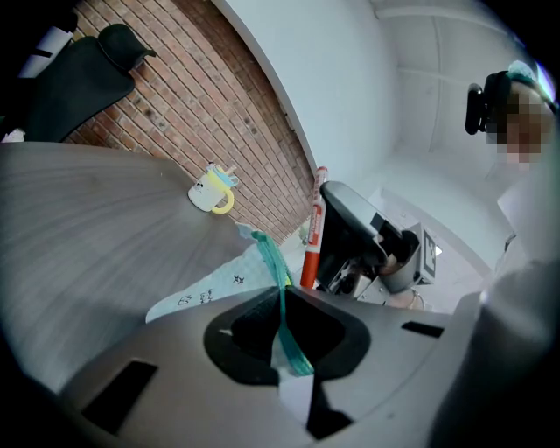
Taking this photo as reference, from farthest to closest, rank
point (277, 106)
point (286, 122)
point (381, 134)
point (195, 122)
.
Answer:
1. point (381, 134)
2. point (286, 122)
3. point (277, 106)
4. point (195, 122)

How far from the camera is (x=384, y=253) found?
11.7 cm

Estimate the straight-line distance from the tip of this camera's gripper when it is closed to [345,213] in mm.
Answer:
89

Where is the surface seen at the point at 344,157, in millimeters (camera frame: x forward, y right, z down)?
(1053, 574, -592)

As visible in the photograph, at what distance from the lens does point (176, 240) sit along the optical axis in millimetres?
255

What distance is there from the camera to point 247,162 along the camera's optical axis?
0.799m

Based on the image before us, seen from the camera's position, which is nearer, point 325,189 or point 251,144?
point 325,189

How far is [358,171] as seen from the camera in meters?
1.308

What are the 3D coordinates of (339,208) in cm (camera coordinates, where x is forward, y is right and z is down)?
(13.2, 6.3, -1.5)

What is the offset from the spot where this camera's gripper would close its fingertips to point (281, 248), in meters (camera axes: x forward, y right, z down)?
(1.408, -0.001, 0.257)

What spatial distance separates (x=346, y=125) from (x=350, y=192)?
1.125 meters

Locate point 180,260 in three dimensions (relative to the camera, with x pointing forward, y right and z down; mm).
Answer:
(229, -207, 79)

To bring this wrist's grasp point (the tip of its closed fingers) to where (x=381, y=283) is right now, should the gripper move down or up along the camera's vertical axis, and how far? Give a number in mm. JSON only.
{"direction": "down", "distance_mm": 20}

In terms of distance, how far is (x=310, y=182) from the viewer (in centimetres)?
120.1

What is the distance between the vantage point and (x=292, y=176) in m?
1.059

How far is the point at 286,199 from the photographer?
1.173 meters

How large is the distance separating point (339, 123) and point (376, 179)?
3.054 feet

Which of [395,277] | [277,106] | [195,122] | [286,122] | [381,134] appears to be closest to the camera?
[395,277]

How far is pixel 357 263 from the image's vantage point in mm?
152

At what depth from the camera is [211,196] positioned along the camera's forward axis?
467 mm

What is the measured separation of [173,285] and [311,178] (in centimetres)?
123.1

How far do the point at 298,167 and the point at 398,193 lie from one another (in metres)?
1.237

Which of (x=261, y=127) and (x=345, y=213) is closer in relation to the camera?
(x=345, y=213)

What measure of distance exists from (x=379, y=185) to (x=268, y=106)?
1424 millimetres

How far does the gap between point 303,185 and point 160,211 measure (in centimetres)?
109.5

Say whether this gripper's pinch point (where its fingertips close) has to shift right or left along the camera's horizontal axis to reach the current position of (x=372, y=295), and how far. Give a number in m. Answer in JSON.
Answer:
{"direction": "right", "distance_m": 0.096}

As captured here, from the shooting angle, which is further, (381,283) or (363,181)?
(363,181)
